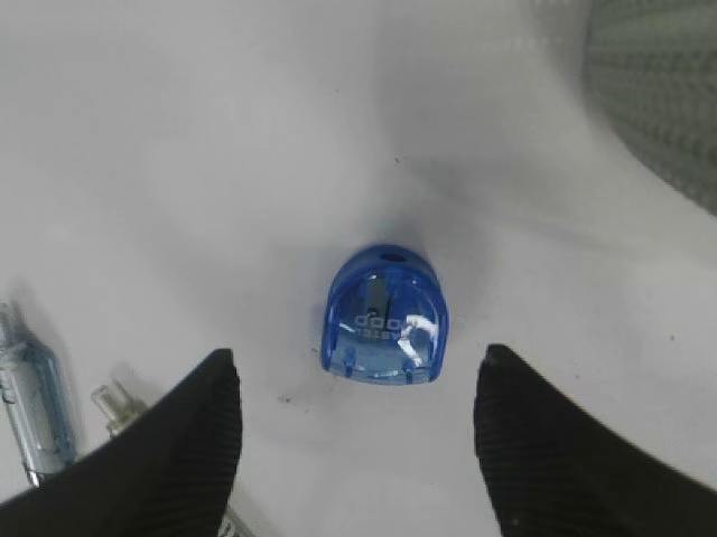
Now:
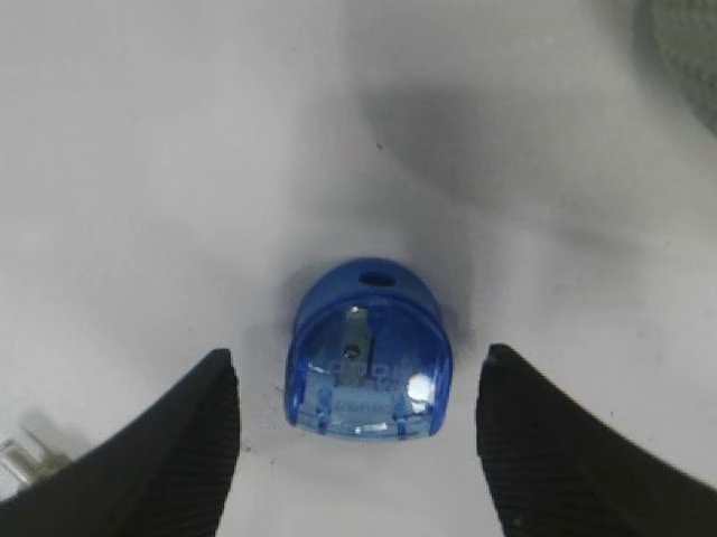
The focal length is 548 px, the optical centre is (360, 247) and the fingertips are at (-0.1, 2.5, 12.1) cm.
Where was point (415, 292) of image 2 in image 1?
[420, 266]
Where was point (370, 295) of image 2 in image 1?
[387, 267]
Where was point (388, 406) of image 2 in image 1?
[399, 354]
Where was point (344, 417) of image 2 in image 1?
[365, 364]
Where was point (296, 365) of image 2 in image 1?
[331, 320]
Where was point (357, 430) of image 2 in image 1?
[376, 375]
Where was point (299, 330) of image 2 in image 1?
[333, 293]
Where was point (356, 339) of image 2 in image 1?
[376, 300]
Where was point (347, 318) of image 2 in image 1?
[370, 283]
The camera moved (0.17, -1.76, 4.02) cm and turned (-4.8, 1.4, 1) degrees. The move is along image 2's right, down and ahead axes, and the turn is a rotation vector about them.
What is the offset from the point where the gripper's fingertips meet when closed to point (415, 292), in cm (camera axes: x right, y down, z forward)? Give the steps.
In image 1: (420, 266)
Lens distortion: small
Corrected for the turn = (420, 266) rotated by (4.8, -1.4, -1) degrees = (406, 219)
Disparity in y = 219 - 292 = -73 px
Pixels from centre = 219 - 247 = -28 px
Depth = (focal length · move down - pixels from centre · move ahead) / disparity = (548 · (-1.76) - (-28) · 4.02) / (-73) = (-964.48 - (-112.56)) / (-73) = -851.92 / (-73) = 11.7 cm
Right of the camera = (x - centre x) · depth / focal length = (415 - 360) · 11.7 / 548 = 1.2 cm
Down from the camera = (y - centre y) · depth / focal length = (292 - 247) · 11.7 / 548 = 1.0 cm
Offset = (right, down, depth) - fingertips = (1.2, 1.0, 11.7) - (-0.1, 2.5, 12.1) = (1.3, -1.5, -0.4) cm
If I closed now, would that point be between the fingertips? maybe
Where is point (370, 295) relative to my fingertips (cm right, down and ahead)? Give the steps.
In image 1: (387, 267)
Lens distortion: small
Corrected for the turn = (387, 267) rotated by (4.8, -1.4, -1) degrees = (374, 221)
Disparity in y = 221 - 295 = -74 px
Pixels from centre = 221 - 247 = -26 px
Depth = (focal length · move down - pixels from centre · move ahead) / disparity = (548 · (-1.76) - (-26) · 4.02) / (-74) = (-964.48 - (-104.52)) / (-74) = -859.96 / (-74) = 11.6 cm
Right of the camera = (x - centre x) · depth / focal length = (370 - 360) · 11.6 / 548 = 0.2 cm
Down from the camera = (y - centre y) · depth / focal length = (295 - 247) · 11.6 / 548 = 1.0 cm
Offset = (right, down, depth) - fingertips = (0.2, 1.0, 11.6) - (-0.1, 2.5, 12.1) = (0.3, -1.5, -0.5) cm
If I closed now, would that point be between the fingertips? maybe
